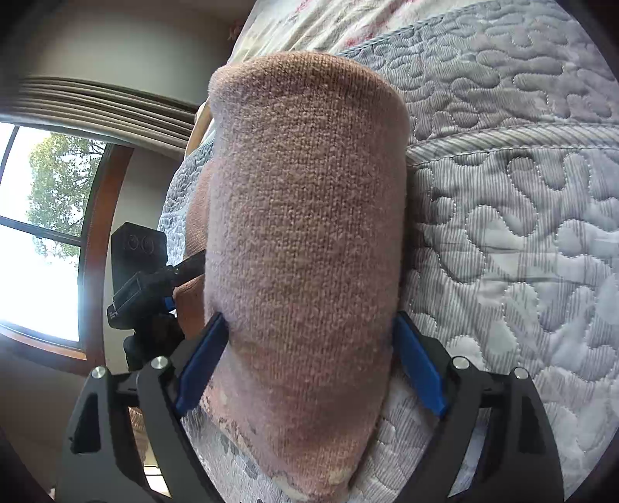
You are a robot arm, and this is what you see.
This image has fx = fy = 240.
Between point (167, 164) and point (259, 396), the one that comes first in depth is point (259, 396).
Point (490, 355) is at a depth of 8.2 centimeters.
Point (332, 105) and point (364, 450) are 18.8 centimeters apart.
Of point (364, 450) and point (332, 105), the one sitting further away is point (364, 450).
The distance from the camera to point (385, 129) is 9.6 centimeters.
